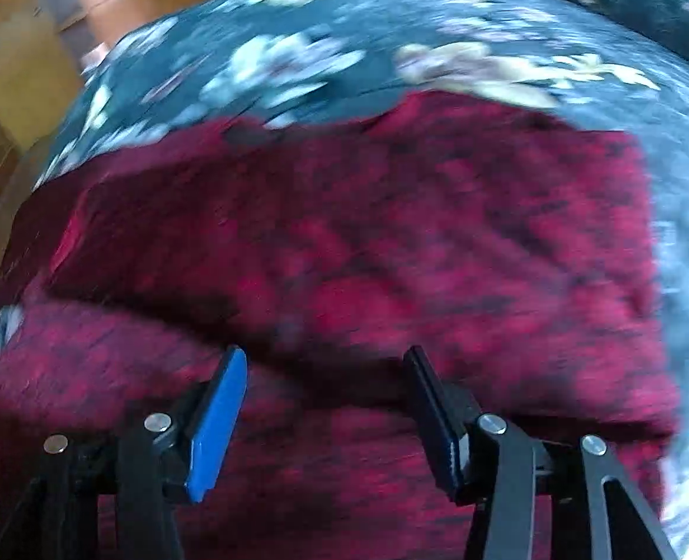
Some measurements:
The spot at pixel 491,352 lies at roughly 0.125 m from the camera.
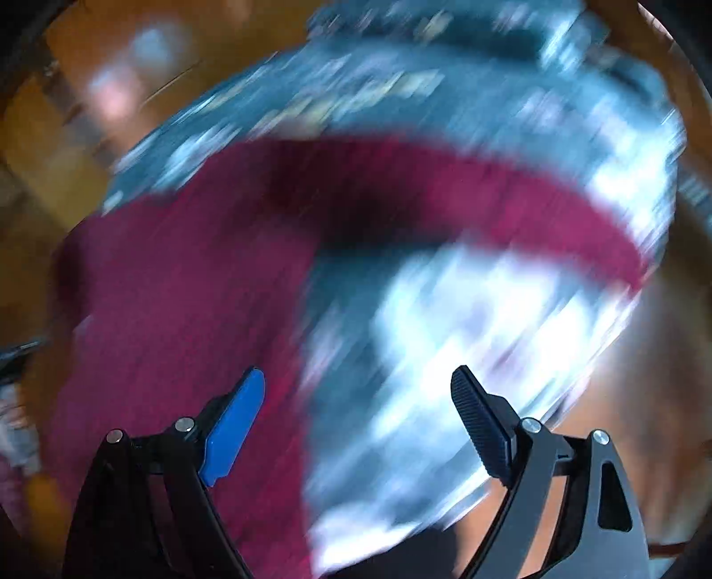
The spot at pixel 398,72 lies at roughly 0.392 m from the camera.
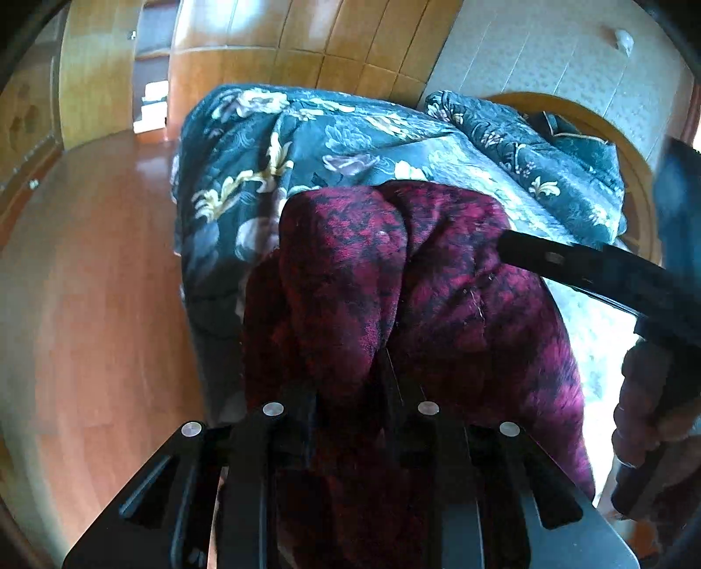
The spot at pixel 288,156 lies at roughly 0.379 m from the camera.
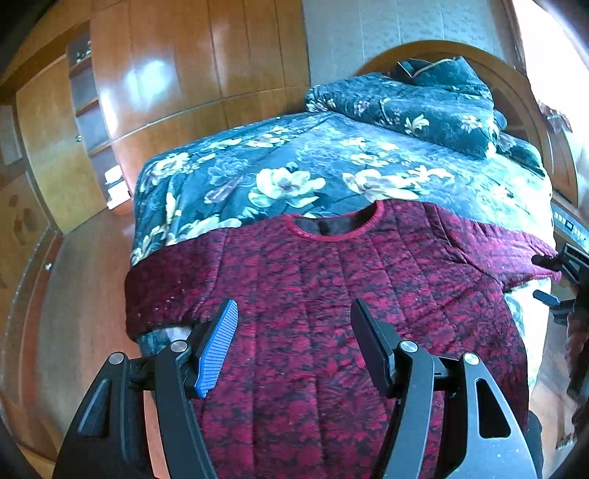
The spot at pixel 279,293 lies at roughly 0.271 m from the camera.
